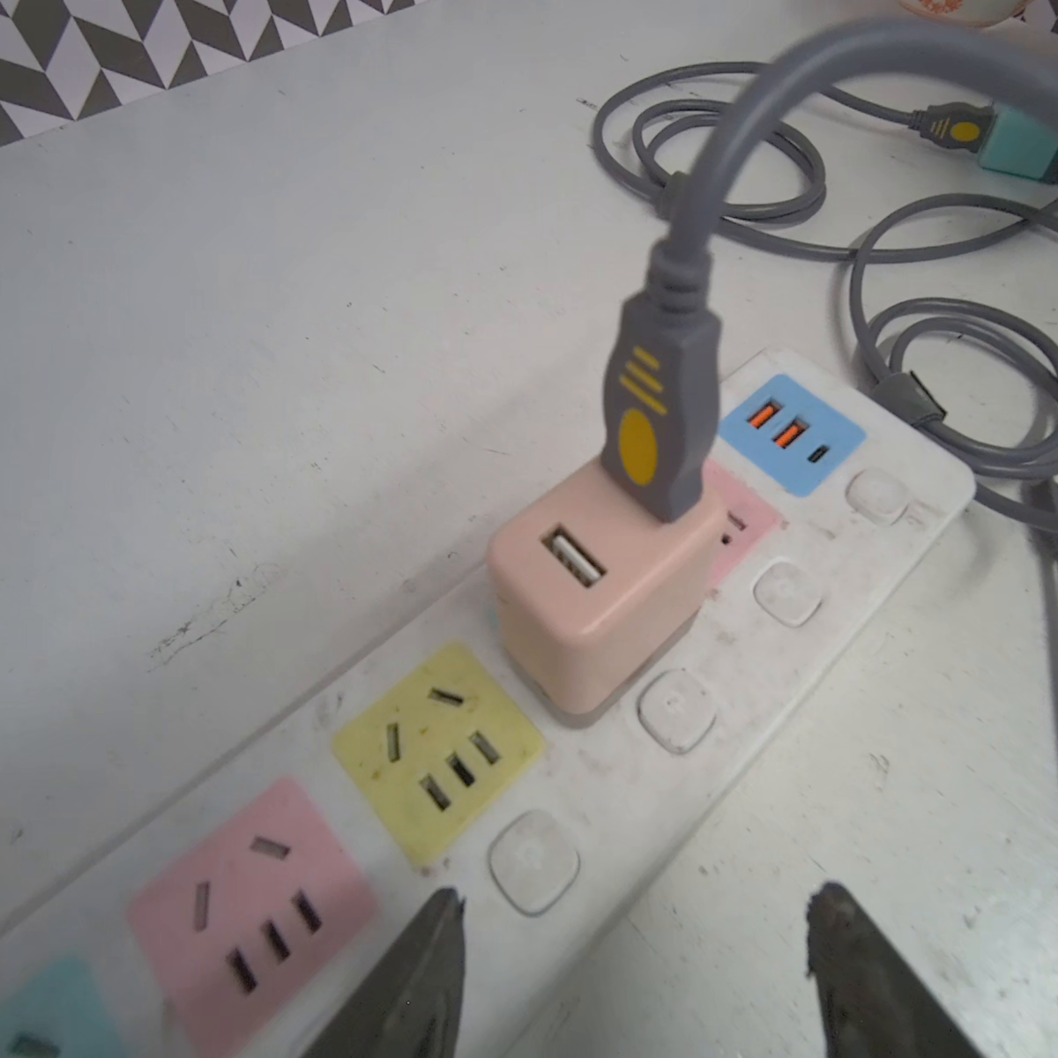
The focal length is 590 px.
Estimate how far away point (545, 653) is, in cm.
10.5
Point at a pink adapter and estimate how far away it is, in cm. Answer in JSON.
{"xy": [604, 596], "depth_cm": 9.9}
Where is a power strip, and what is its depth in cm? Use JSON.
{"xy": [792, 587], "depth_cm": 14.7}
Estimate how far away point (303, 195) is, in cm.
29.4
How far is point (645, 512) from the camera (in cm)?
10.7
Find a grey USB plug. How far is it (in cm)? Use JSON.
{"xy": [659, 413], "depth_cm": 9.0}
